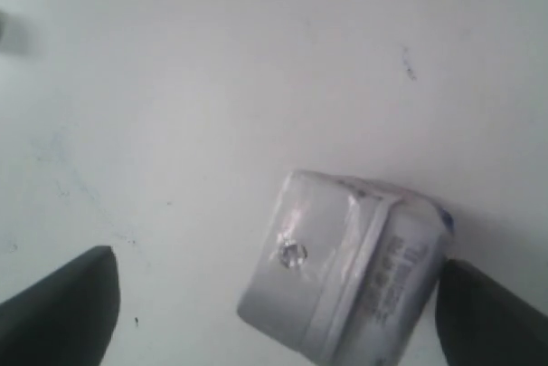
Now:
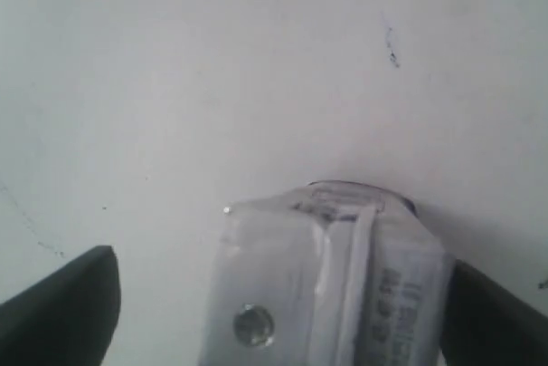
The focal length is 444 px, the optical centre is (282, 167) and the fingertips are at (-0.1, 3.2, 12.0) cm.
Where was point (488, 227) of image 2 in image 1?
[501, 220]
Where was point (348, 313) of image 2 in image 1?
[362, 258]
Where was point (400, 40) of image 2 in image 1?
[414, 58]
